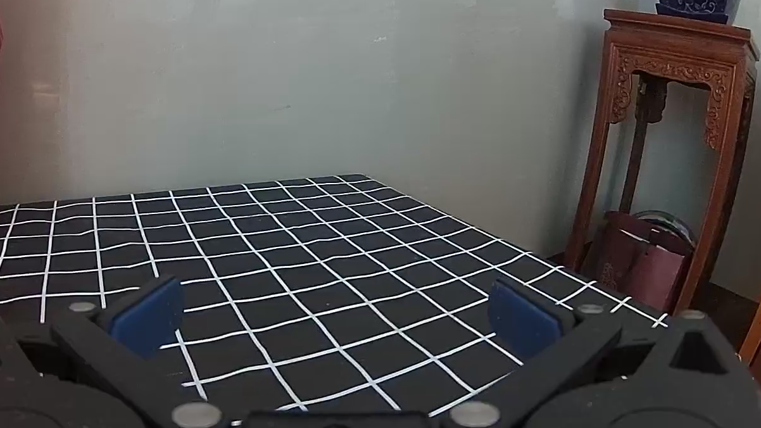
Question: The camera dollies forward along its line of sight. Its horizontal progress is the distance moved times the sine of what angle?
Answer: 70 deg

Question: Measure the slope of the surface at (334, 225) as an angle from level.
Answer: 0 deg

